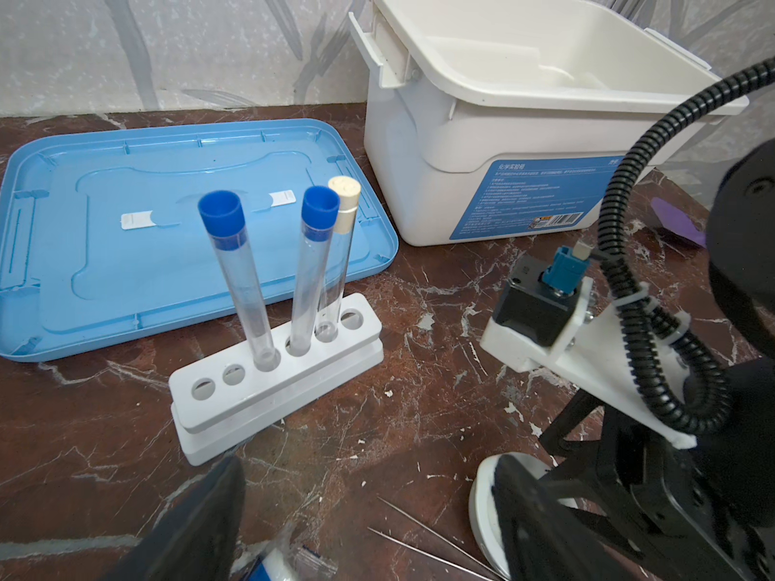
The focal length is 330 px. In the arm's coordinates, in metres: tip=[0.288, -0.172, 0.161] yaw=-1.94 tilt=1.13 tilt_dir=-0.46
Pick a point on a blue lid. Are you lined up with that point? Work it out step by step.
Blue lid: at (320, 198)
Where the gripper would land if lowered straight down: (324, 524)
Gap right in the image ≈ -0.022 m
Gap up in the image ≈ 0.096 m
Image right, in the arm's axes = (cos(yaw), sin(yaw)) = (cos(-1.94), sin(-1.94)) = (-0.361, -0.933)
Image up, in the arm's axes = (-sin(yaw), cos(yaw)) = (0.933, -0.361)
Move = gap right * image right + gap up * image up = -0.022 * (-0.361, -0.933) + 0.096 * (0.933, -0.361) = (0.098, -0.014) m
Goal = tip + move = (0.288, -0.172) + (0.098, -0.014) = (0.386, -0.186) m
Length of the move = sqrt(0.098^2 + (-0.014)^2) = 0.099 m
Lined up (within 0.02 m)? 0.099 >= 0.02, so no
